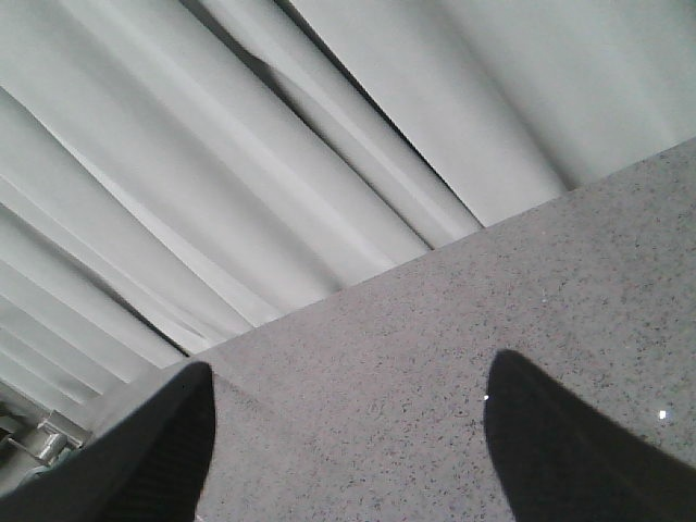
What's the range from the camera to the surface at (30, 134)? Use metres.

Roughly 0.729 m

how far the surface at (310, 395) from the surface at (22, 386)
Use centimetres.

Roughly 115.7 cm

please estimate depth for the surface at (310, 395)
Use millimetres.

Roughly 607 mm

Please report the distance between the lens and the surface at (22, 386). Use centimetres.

Roughly 140.5 cm

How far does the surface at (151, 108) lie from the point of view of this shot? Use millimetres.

Roughly 649 mm

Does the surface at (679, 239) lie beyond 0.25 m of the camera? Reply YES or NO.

YES

